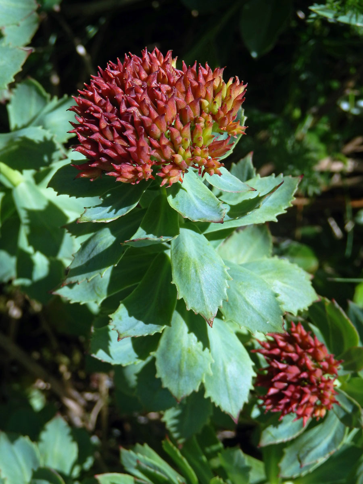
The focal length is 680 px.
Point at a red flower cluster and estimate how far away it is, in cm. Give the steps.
Position in the image: (155, 119)
Opposite edges: (70, 132), (239, 107)
Size in pixels = √((239 − 70)² + (132 − 107)²) = 171 px
Actual size ≈ 4.6 cm
Distance from the camera = focal length × actual size / size in pixels = 680 × 4.6 / 171 = 18.3 cm
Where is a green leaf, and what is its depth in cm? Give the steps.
Position in the image: (228, 370)
Opposite edges: (222, 321), (235, 419)
Size in pixels = √((235 − 222)² + (419 − 321)²) = 99 px
Actual size ≈ 3.2 cm
Distance from the camera = focal length × actual size / size in pixels = 680 × 3.2 / 99 = 22.0 cm
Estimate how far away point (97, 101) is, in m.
0.18
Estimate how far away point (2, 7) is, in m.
0.25
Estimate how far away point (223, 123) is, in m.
0.19
